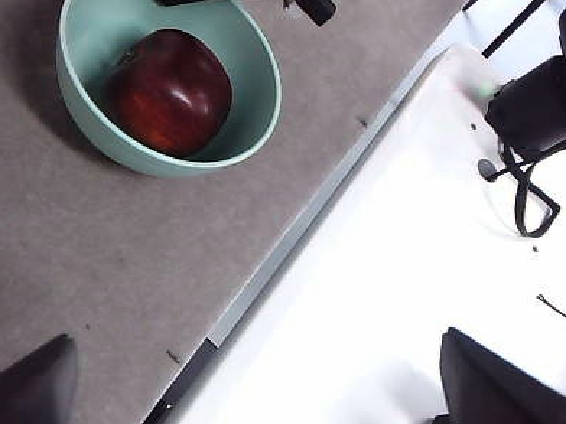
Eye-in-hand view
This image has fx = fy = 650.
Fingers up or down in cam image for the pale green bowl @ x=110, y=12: Up.
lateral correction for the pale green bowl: 3.2 inches to the left.
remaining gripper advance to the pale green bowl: 10.3 inches.
